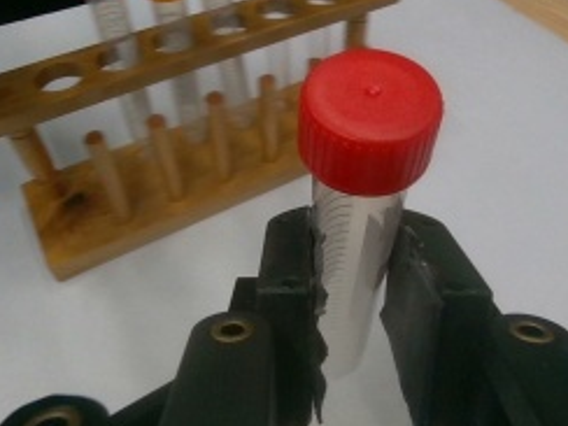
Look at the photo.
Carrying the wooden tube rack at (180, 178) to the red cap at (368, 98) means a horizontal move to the right in the frame.
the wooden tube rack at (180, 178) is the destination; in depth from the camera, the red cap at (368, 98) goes farther
